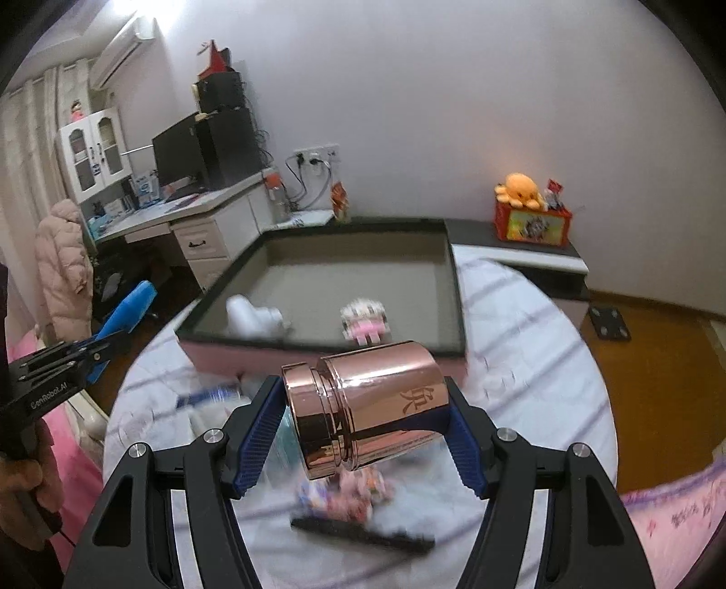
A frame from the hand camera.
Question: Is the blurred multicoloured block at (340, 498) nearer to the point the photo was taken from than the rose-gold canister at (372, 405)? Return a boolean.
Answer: False

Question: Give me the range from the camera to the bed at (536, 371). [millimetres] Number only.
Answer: 216

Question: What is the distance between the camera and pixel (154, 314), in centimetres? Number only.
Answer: 158.2

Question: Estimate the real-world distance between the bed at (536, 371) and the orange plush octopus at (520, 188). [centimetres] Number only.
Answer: 97.0

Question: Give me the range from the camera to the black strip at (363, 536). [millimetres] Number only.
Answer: 133

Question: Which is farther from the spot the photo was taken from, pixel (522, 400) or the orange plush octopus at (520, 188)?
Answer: orange plush octopus at (520, 188)

